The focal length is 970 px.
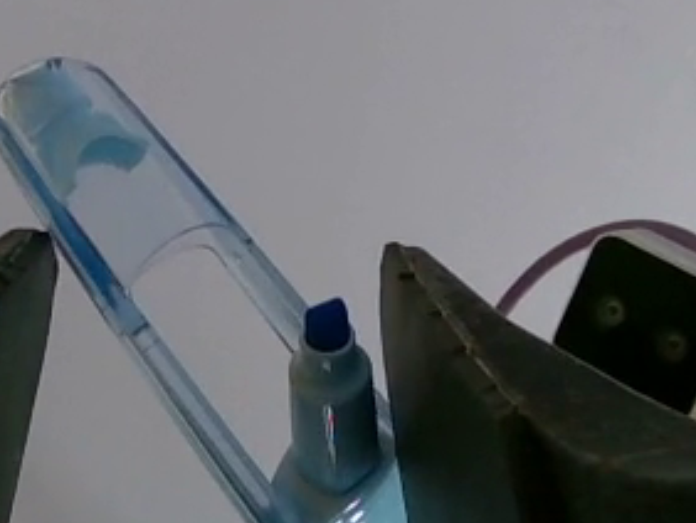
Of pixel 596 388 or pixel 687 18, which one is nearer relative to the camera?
pixel 596 388

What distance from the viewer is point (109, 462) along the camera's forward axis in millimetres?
763

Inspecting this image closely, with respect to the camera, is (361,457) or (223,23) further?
(223,23)

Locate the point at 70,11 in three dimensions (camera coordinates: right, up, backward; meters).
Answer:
(-0.204, 0.183, -0.681)

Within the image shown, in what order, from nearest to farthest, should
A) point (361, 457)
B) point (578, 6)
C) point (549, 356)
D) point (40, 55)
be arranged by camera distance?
point (549, 356) < point (361, 457) < point (40, 55) < point (578, 6)

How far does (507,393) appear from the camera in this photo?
89 mm

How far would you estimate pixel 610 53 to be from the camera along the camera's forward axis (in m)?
0.767

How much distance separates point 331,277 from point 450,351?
667 mm

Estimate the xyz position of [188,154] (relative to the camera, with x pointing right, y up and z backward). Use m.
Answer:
(-0.121, 0.081, -0.723)

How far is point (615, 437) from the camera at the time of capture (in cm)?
7.7

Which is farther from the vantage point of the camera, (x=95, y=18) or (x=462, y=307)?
(x=95, y=18)

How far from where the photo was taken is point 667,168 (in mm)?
799

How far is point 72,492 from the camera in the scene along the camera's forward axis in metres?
0.763

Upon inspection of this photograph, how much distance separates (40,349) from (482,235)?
660 mm

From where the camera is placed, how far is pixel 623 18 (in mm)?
762

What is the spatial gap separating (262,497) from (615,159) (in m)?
0.701

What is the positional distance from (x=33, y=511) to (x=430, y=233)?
1.243 feet

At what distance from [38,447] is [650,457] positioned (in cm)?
73.8

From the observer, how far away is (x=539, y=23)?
2.463 ft

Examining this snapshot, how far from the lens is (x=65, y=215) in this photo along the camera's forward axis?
0.473 ft

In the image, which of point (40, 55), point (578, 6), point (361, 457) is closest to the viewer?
point (361, 457)

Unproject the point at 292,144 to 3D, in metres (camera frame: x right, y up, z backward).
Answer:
(-0.043, 0.090, -0.737)
